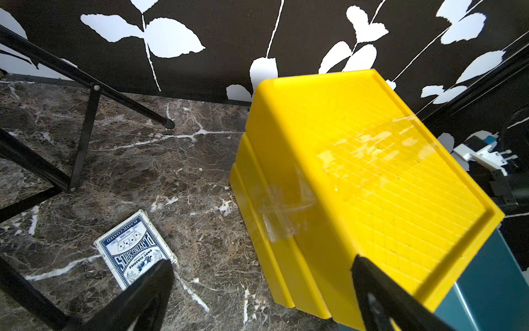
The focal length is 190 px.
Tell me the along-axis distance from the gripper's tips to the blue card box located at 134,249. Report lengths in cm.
11.6
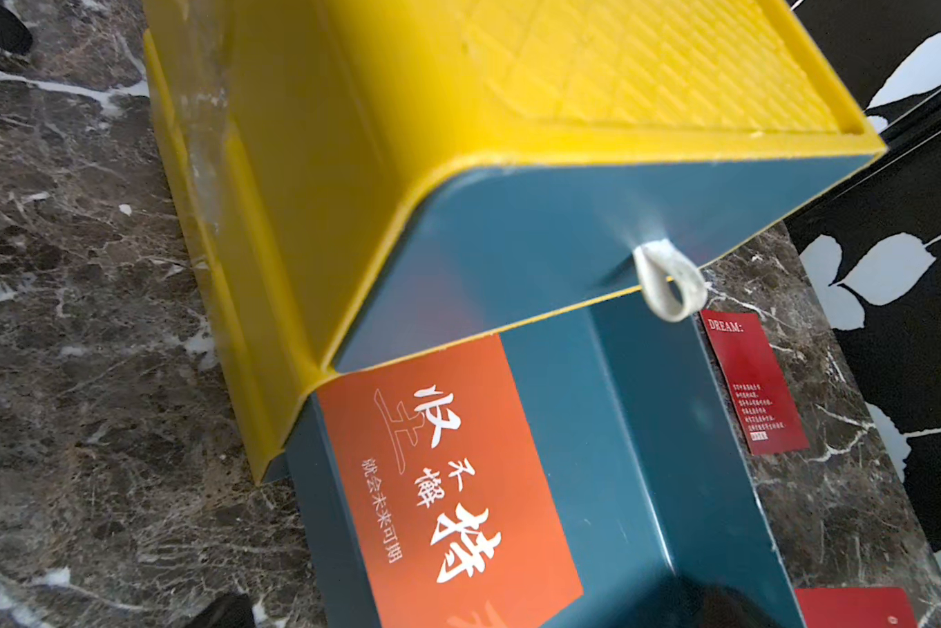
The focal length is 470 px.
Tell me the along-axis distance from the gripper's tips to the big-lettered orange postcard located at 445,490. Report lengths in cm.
8.5
